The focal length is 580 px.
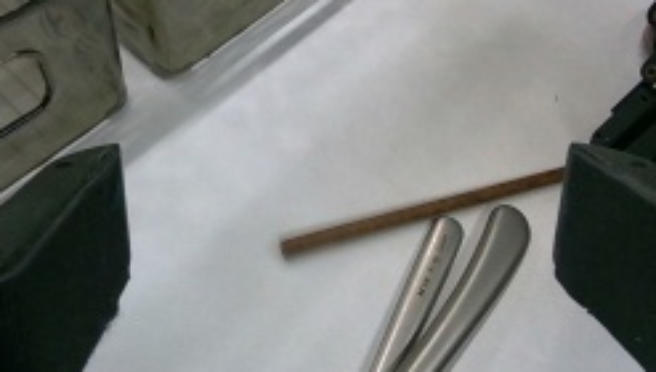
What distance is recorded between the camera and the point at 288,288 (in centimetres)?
21.6

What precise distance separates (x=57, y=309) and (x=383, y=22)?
0.25 metres

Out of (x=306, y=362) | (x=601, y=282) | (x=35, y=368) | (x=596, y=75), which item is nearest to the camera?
(x=35, y=368)

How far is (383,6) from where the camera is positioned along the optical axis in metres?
0.30

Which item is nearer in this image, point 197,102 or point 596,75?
point 197,102

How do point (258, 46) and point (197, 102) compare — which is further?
point (258, 46)

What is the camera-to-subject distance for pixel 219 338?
204mm

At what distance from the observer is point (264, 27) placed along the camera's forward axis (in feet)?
0.91

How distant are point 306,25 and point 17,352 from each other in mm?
241

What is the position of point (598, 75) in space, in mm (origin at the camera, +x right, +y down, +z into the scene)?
(137, -57, 296)

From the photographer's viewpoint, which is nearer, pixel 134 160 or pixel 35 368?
pixel 35 368

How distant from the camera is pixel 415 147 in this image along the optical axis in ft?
0.84

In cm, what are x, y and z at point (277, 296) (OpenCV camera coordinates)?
(-1.9, 4.0, 21.4)

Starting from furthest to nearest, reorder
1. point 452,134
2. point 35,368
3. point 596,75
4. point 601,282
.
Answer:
point 596,75
point 452,134
point 601,282
point 35,368

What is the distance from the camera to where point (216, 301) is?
21.0 cm

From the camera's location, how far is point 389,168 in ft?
0.82

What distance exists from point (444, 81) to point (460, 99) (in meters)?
0.01

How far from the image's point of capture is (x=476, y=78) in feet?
0.93

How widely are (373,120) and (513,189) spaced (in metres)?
0.07

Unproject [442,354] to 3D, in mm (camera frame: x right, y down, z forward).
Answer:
(40, 59, 211)

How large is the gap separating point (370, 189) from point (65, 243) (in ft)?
0.58

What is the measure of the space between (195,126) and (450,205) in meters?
0.11

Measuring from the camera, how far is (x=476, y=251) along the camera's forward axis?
23.4 cm
